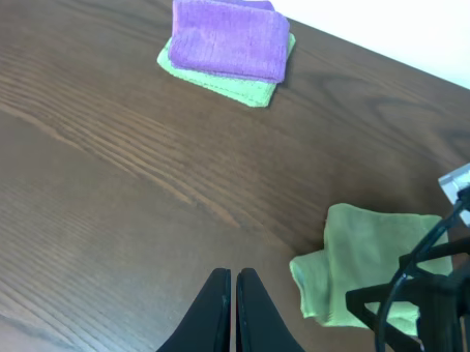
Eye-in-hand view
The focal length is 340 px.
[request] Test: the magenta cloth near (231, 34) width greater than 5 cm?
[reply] yes
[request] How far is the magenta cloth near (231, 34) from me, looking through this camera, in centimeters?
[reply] 44.3
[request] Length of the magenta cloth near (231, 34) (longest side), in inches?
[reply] 6.0
